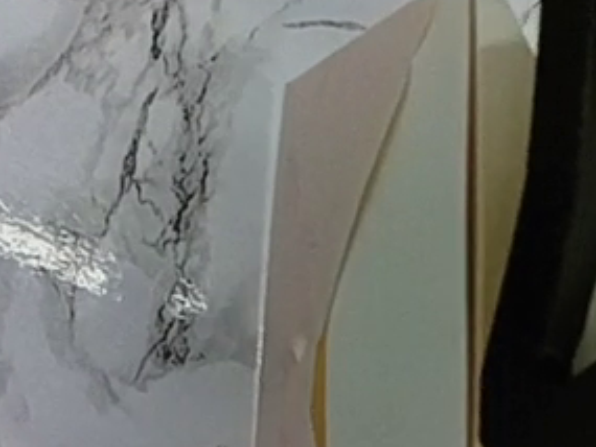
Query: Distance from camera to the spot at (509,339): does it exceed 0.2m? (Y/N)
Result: N
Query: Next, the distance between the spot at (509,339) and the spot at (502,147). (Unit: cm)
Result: Approximately 2.6cm
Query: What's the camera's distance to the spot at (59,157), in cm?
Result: Approximately 21.9cm
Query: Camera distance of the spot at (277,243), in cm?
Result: Approximately 22.8cm
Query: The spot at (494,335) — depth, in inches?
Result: Approximately 3.4in
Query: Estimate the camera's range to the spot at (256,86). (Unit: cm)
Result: Approximately 23.2cm
